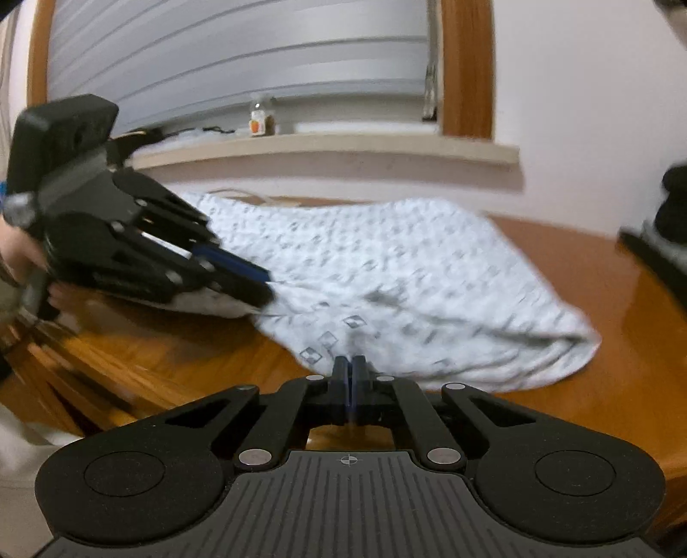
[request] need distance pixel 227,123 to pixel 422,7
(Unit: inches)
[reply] About 18.2 in.
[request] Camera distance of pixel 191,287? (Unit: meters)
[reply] About 0.171 m.
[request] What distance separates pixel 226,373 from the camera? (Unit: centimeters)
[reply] About 21.2 cm.
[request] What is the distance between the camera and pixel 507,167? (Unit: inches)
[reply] About 17.2 in.
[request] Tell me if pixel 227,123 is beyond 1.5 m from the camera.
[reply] No.
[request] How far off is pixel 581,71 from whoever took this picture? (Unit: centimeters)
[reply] About 31.4 cm.
